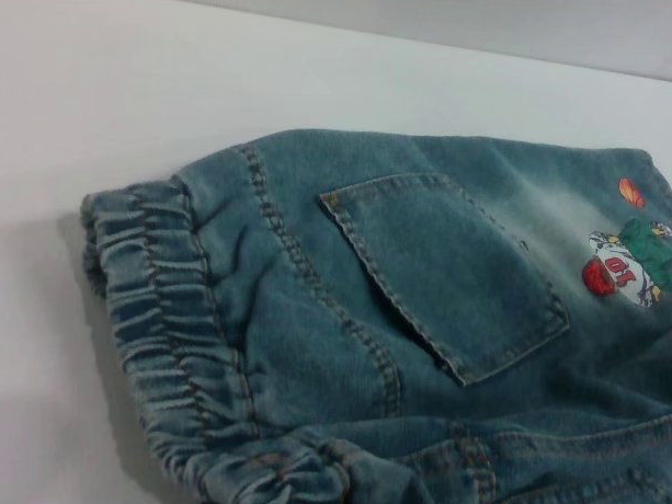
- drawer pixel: drawer not visible
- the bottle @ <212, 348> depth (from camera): not found
- lens-to-waist @ <151, 321> distance: 244 millimetres
- closer: the surface at <610, 35> or the back pocket @ <446, 276>: the back pocket @ <446, 276>
